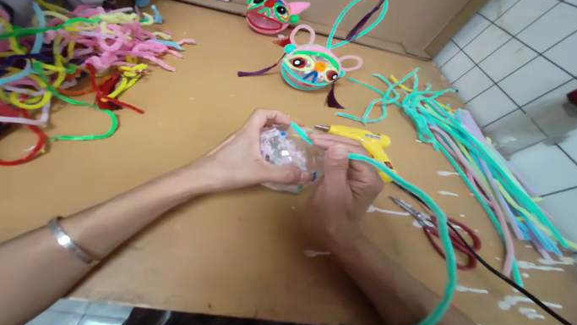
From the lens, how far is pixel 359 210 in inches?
9.95

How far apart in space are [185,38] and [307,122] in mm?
342

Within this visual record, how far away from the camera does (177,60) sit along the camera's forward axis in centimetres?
42.4

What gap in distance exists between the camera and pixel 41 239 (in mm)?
210

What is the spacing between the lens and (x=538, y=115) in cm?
48.7

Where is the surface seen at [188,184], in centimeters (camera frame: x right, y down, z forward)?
(-8.9, 2.5, 24.5)

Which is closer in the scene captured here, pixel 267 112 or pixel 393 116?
pixel 267 112

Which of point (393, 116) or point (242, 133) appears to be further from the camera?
point (393, 116)

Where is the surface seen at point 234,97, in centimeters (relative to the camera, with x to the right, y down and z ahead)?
(-9.2, -14.5, 42.5)

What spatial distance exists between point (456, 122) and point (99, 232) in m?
0.571

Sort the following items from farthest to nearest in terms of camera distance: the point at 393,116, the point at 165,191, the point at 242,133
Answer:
the point at 393,116 > the point at 242,133 > the point at 165,191

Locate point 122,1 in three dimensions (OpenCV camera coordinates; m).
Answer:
(-0.381, -0.479, 0.487)

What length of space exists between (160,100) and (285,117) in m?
0.219

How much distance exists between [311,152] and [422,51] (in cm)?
72.2

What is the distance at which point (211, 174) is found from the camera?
0.251 metres

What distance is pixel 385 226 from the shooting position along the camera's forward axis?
1.243ft

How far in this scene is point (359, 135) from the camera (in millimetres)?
419

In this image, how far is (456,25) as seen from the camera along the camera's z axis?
2.145 feet

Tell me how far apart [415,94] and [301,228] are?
0.449 m

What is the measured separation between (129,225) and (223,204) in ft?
0.339

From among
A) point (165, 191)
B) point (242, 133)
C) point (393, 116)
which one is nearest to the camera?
point (165, 191)

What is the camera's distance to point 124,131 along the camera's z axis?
339mm
